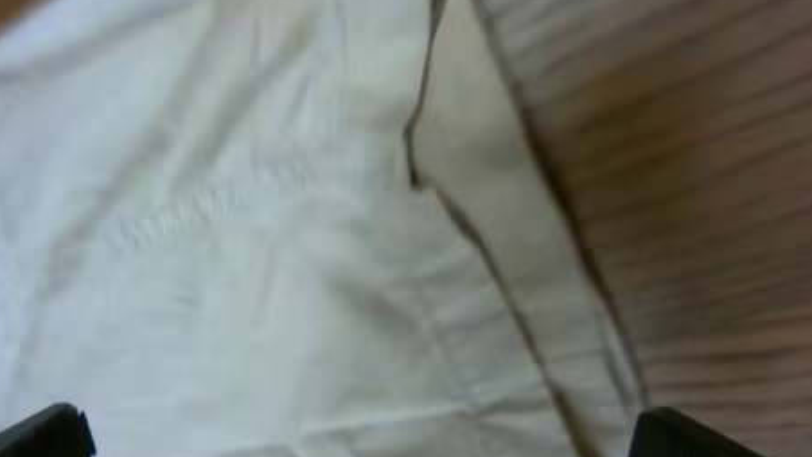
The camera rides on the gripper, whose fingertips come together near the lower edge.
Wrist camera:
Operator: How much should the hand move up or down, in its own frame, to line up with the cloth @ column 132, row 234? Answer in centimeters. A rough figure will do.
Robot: Down 4 centimeters
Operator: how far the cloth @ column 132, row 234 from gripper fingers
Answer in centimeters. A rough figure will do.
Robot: Roughly 19 centimeters
